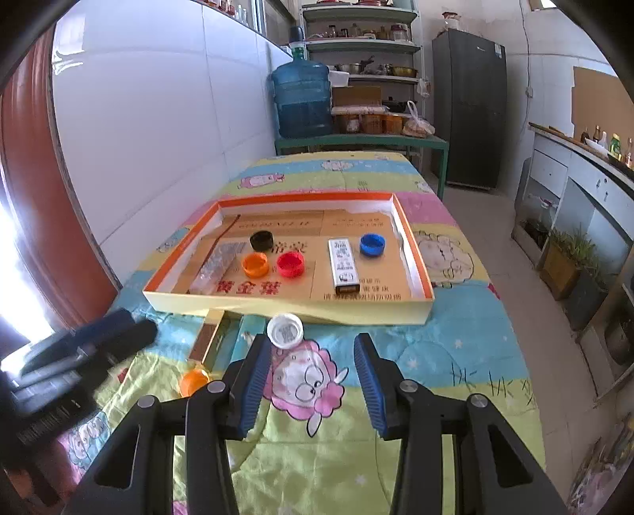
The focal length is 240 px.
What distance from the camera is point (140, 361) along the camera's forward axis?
0.195m

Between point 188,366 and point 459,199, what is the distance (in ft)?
6.718

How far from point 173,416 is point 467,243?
370 mm

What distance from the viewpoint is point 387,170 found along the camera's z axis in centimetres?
55.4

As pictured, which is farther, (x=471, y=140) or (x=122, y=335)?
(x=471, y=140)

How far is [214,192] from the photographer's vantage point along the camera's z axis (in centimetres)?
55.7

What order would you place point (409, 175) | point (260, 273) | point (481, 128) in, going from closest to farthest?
1. point (260, 273)
2. point (409, 175)
3. point (481, 128)

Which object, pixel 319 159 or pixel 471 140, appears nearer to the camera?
pixel 319 159

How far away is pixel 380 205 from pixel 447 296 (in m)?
0.196

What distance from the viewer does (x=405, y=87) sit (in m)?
1.653

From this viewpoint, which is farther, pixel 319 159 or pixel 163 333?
pixel 319 159

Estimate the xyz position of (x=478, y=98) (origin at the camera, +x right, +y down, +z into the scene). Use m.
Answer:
(1.335, -1.459, 1.231)

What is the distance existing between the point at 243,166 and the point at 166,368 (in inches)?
27.27

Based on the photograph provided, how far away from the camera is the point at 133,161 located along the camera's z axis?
0.933 feet

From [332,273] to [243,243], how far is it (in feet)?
0.450

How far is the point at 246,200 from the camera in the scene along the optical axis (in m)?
0.390

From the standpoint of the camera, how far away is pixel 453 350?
0.184 meters

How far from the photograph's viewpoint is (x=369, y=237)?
0.297 m

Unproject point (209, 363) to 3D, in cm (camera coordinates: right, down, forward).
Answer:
(-9.1, 7.6, 18.8)

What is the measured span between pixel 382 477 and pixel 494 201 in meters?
2.289

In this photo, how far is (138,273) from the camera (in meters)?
0.309

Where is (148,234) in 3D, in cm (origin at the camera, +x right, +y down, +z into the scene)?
(-29.0, -7.4, 34.7)

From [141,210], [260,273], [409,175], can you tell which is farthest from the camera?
[409,175]
